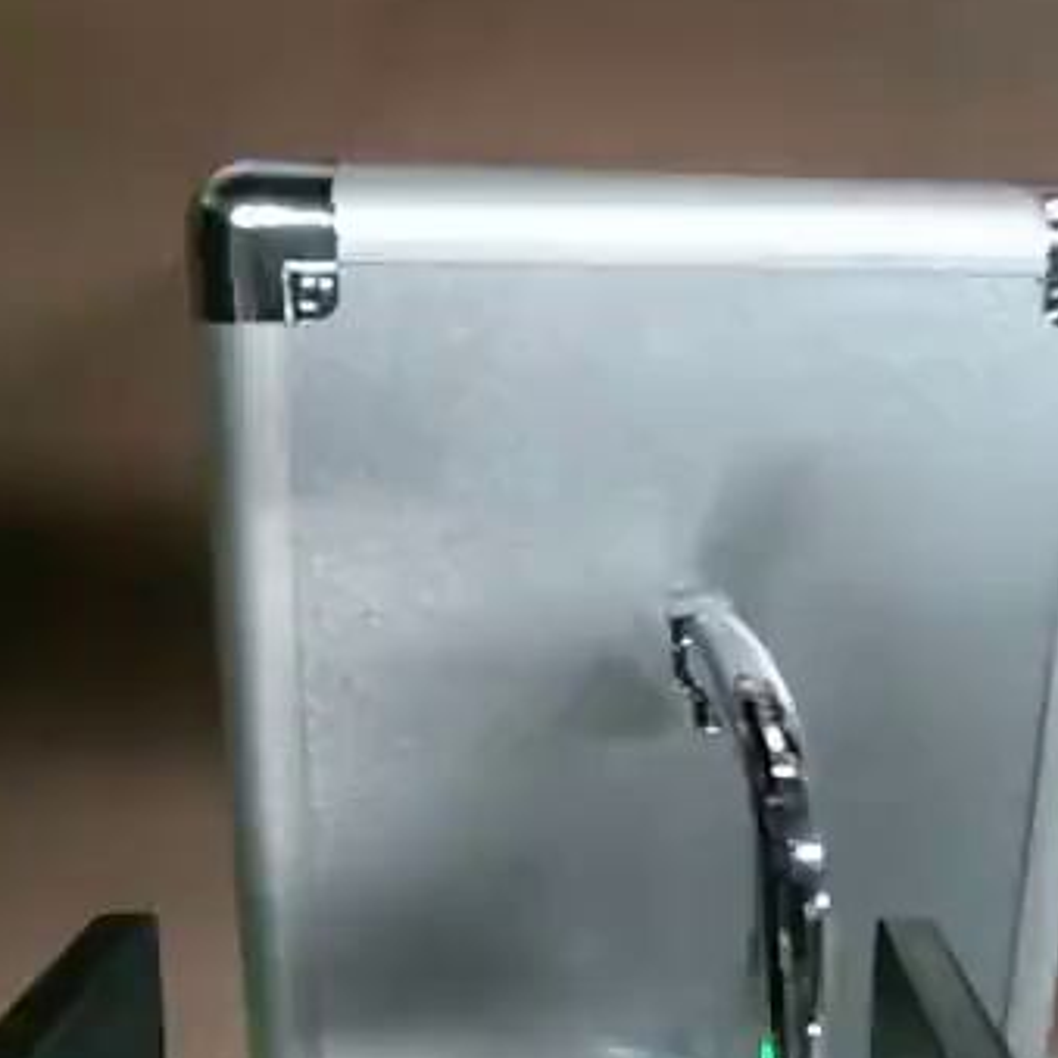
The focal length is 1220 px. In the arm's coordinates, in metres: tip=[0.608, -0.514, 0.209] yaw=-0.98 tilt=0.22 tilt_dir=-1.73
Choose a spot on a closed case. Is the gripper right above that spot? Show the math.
Closed case: pixel (491, 716)
Where the gripper would land: (496, 760)
Gap right in the image ≈ -0.001 m
Gap up in the image ≈ 0.008 m
Image right, in the arm's axes = (cos(yaw), sin(yaw)) = (cos(-0.98), sin(-0.98)) = (0.557, -0.830)
Image up, in the arm's axes = (-sin(yaw), cos(yaw)) = (0.830, 0.557)
Move = gap right * image right + gap up * image up = -0.001 * (0.557, -0.830) + 0.008 * (0.830, 0.557) = (0.006, 0.005) m
New position = tip + move = (0.608, -0.514) + (0.006, 0.005) = (0.614, -0.509) m
Distance to move = sqrt(0.006^2 + 0.005^2) = 0.008 m
Lined up (within 0.02 m)? 0.008 < 0.02, so yes
